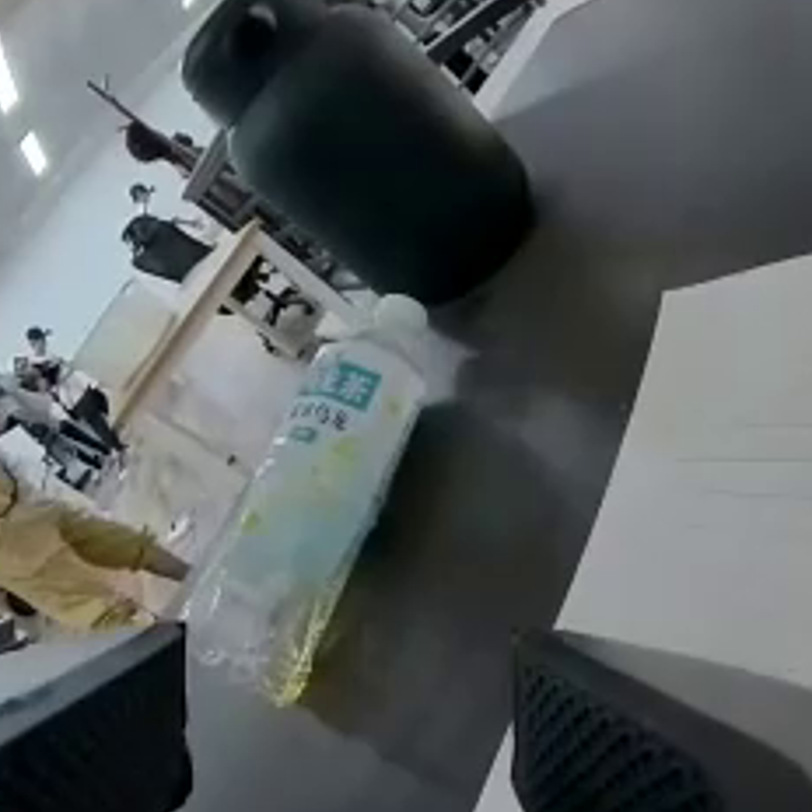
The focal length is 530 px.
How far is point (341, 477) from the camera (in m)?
0.250
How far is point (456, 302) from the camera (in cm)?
33.6
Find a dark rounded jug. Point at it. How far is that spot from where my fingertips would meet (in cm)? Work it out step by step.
Where the fingertips would meet: pixel (310, 628), depth ≈ 10.7 cm
Dark rounded jug: pixel (358, 145), depth ≈ 27.6 cm
Forward = object depth - fingertip depth = 27.6 - 10.7 = 16.9 cm
Right of the fingertips ≈ 1.5 cm
Down from the fingertips ≈ -18.1 cm
Total distance = √(forward² + right² + down²) = √(16.9² + 1.5² + (-18.1)²) = 24.8 cm
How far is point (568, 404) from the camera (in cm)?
21.9
